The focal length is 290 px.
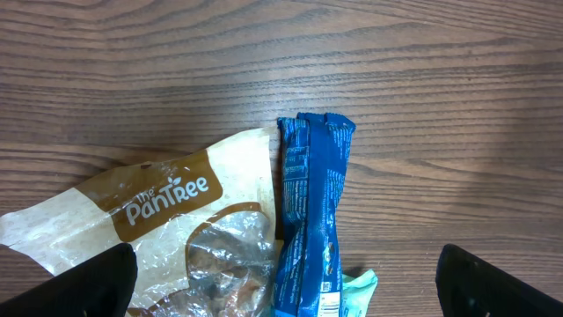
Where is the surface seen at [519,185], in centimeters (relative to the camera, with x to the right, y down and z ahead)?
(23.4, 2.5, 27.9)

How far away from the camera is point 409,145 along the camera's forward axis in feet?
0.834

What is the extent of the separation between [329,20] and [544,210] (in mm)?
287

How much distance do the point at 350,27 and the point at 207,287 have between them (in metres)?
0.231

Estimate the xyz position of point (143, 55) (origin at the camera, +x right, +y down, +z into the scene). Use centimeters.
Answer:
(-10.3, -7.7, 21.0)

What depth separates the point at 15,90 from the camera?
0.646 ft

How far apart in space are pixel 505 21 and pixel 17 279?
1.499 feet

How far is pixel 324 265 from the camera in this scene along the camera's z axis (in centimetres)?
18.3

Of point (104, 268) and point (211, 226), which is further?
point (211, 226)

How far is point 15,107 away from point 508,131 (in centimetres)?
41.1

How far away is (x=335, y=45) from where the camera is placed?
0.236m

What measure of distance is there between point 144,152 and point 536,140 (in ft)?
1.183

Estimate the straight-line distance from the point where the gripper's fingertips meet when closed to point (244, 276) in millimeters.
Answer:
129

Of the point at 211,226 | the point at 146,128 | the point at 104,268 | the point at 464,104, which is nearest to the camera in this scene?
the point at 104,268

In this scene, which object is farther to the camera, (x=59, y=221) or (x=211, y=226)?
(x=211, y=226)

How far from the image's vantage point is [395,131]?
0.251 metres

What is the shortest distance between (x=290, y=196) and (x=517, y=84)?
25.0cm

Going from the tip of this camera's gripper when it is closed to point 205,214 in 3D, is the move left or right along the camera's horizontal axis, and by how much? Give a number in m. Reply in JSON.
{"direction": "left", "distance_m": 0.051}

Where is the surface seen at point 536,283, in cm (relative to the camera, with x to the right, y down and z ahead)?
(26.1, 12.7, 29.2)

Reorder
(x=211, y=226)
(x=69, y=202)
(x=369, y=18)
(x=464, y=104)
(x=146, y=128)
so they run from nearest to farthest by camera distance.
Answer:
(x=69, y=202)
(x=211, y=226)
(x=146, y=128)
(x=369, y=18)
(x=464, y=104)

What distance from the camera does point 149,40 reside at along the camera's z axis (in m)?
0.210

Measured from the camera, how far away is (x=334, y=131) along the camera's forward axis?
21.3 centimetres

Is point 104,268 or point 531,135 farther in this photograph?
point 531,135

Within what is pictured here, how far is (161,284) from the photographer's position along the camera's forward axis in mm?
184

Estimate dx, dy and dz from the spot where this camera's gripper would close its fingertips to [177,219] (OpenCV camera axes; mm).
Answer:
(-67, 5, 88)

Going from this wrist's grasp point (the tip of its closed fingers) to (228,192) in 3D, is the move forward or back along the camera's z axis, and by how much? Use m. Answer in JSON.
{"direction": "forward", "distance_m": 0.101}

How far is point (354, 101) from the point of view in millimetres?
242
